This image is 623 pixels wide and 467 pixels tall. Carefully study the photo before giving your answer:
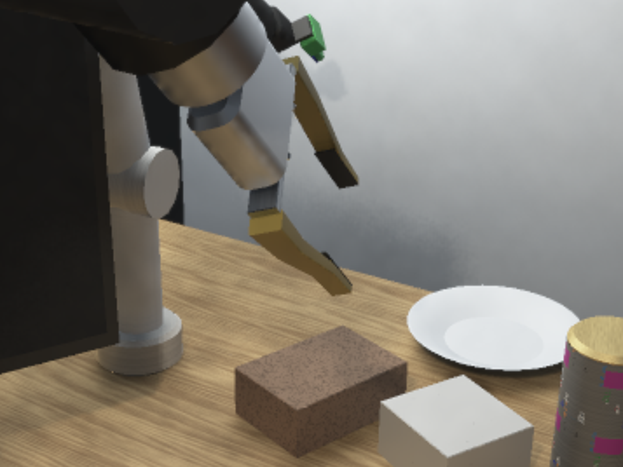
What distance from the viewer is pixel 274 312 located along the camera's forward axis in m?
1.038

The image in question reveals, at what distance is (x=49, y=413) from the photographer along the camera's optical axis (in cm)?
87.2

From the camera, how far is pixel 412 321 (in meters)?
0.985

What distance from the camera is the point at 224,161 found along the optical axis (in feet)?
1.808

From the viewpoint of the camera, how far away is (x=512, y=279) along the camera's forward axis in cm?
127.1

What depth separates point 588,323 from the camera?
0.772 m

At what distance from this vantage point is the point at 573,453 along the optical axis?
769 millimetres

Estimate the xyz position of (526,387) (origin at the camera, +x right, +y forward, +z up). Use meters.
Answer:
(0.183, 0.920, -0.132)

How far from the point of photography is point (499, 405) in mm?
807

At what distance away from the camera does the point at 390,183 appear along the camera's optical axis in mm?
1314

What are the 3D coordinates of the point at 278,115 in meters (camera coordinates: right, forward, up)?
(-0.017, 0.570, 0.062)
